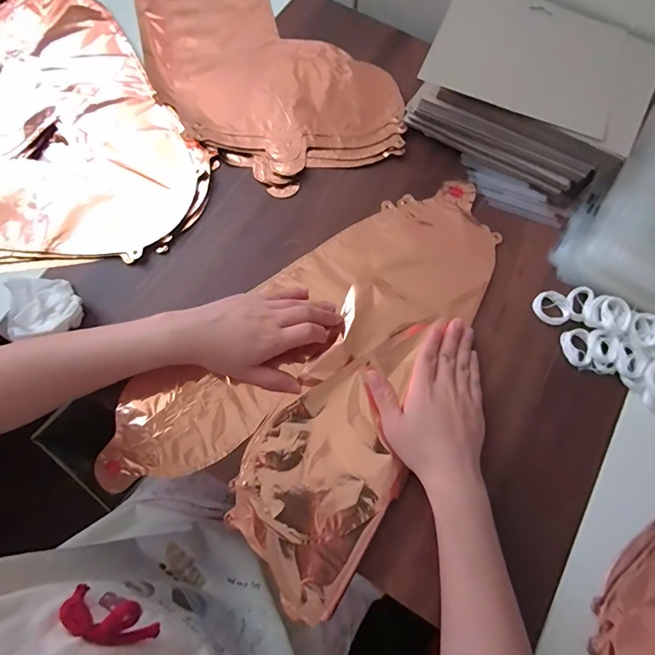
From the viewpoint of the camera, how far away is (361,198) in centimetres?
43.9

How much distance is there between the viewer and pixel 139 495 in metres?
0.52

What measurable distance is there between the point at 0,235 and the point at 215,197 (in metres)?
0.22

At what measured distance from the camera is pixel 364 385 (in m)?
0.36

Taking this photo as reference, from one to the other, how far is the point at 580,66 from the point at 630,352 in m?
0.30

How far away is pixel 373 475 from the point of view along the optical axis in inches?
13.30

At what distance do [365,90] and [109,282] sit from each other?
375 millimetres

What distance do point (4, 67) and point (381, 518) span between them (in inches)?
26.31

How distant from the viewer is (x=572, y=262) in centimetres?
40.0

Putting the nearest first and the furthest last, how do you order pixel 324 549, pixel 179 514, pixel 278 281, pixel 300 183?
1. pixel 324 549
2. pixel 278 281
3. pixel 300 183
4. pixel 179 514

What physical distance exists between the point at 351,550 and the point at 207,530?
0.22m

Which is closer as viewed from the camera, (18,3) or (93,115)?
(93,115)

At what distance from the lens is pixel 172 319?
335 millimetres

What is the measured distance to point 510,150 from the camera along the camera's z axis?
425 mm

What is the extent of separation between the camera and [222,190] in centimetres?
43.3

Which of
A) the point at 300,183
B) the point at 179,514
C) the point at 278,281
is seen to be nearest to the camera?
the point at 278,281

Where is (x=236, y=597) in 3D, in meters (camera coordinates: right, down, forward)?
(-0.095, 0.283, 0.408)

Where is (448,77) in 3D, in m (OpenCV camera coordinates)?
(0.128, -0.265, 0.411)

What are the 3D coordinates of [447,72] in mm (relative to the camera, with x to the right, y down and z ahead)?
(127, -270, 412)

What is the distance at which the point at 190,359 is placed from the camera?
330 mm

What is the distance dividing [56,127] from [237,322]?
0.34 metres

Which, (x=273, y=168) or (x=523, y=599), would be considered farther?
(x=273, y=168)
